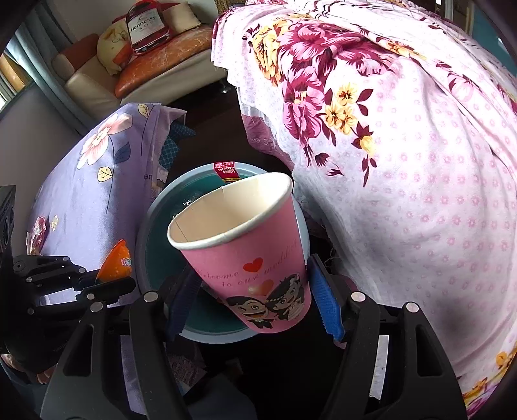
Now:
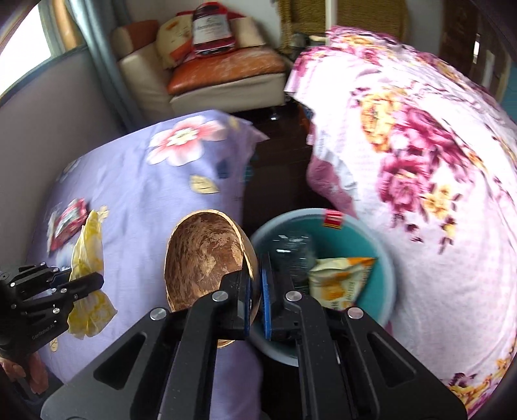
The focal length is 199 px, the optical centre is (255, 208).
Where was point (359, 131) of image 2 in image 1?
[260, 72]
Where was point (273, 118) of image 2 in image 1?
[224, 91]
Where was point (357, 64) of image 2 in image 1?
[257, 10]
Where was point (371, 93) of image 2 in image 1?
[260, 29]
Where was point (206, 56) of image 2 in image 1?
[146, 52]
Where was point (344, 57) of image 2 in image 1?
[247, 9]
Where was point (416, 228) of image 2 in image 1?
[327, 157]
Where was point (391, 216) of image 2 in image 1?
[302, 152]
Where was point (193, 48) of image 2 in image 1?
[132, 49]
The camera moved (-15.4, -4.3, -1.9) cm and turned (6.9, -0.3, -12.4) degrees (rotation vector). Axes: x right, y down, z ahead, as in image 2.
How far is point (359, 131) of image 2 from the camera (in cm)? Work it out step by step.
In image 1: (260, 72)
Lens distortion: too large to triangulate
Estimated depth ≈ 34.1 cm
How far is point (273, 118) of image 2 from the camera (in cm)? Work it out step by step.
In image 1: (224, 91)
Lens distortion: too large to triangulate
Estimated depth ≈ 117.6 cm
